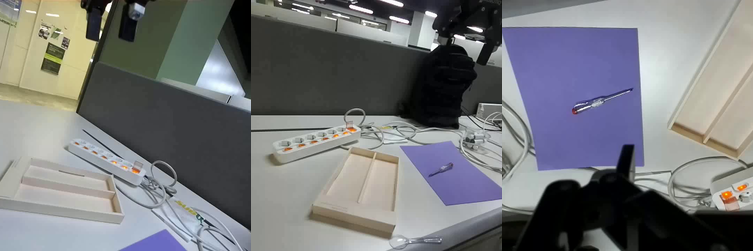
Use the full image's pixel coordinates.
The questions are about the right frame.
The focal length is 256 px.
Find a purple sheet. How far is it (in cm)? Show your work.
Pixel: (596, 139)
Edge pixels: (522, 98), (641, 94)
Size in pixels = √((641 - 522)² + (98 - 94)²) = 119 px
Actual size ≈ 25.7 cm
Distance from the camera = focal length · actual size / size in pixels = 256 · 25.7 / 119 = 55.3 cm
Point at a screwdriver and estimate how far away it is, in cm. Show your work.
Pixel: (602, 101)
Edge pixels: (572, 110), (632, 88)
Size in pixels = √((632 - 572)² + (110 - 88)²) = 64 px
Actual size ≈ 14.4 cm
Distance from the camera = focal length · actual size / size in pixels = 256 · 14.4 / 64 = 57.6 cm
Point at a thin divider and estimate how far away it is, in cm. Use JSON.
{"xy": [736, 90], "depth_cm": 51.1}
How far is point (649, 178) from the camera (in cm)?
65.3
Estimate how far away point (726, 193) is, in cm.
60.7
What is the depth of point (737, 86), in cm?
51.4
